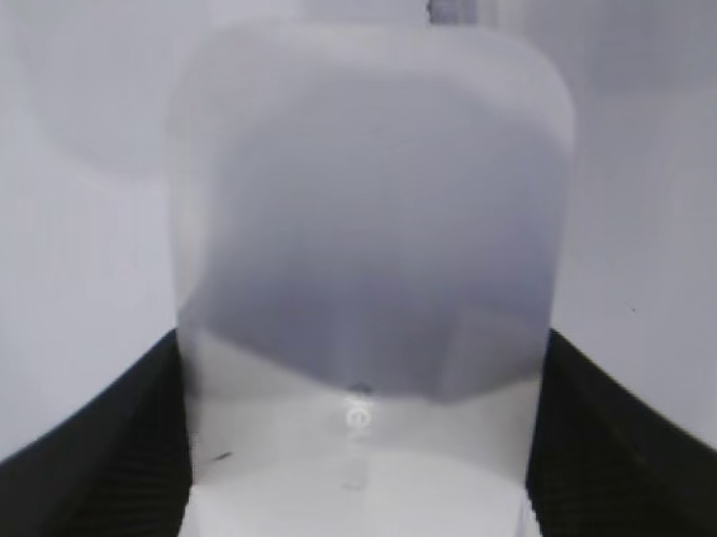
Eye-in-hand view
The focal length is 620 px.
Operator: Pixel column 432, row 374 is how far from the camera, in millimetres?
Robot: about 103 mm
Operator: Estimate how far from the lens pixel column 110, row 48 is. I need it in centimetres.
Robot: about 23.8 cm
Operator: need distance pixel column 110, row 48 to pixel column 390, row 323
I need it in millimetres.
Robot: about 195 mm
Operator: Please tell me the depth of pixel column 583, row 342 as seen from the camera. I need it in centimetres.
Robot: about 27.5 cm
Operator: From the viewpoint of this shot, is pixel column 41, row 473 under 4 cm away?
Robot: no
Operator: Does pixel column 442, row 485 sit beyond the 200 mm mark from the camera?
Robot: no
